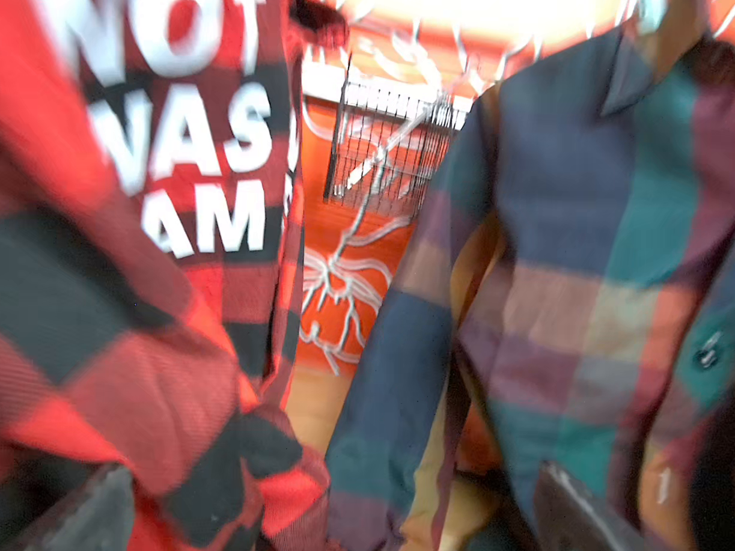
Question: farther from camera: the spot at (359, 173) or the spot at (690, 20)?
a: the spot at (359, 173)
b: the spot at (690, 20)
Answer: a

Question: Give the 3D distance separating the spot at (616, 255) and the spot at (690, 20).
a: 630 mm
b: 151 mm
c: 391 mm
d: 243 mm
Answer: b

Question: the depth at the spot at (684, 300)?
a: 121 mm
b: 260 mm
Answer: b

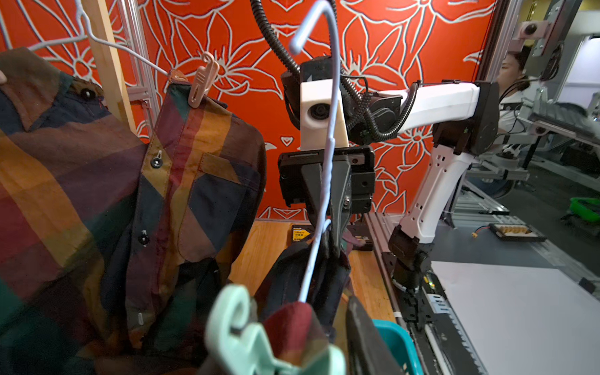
Question: farther from camera: the spot at (52, 23) or the spot at (44, 343)?
a: the spot at (52, 23)
b: the spot at (44, 343)
Answer: a

Question: Give the 3D distance separating the spot at (84, 318) and the spot at (103, 79).
a: 294 mm
b: 43 mm
c: 82 mm
d: 155 mm
Answer: a

Question: the depth at the spot at (103, 79)?
a: 727 mm
b: 459 mm
c: 290 mm
d: 1151 mm
Answer: c

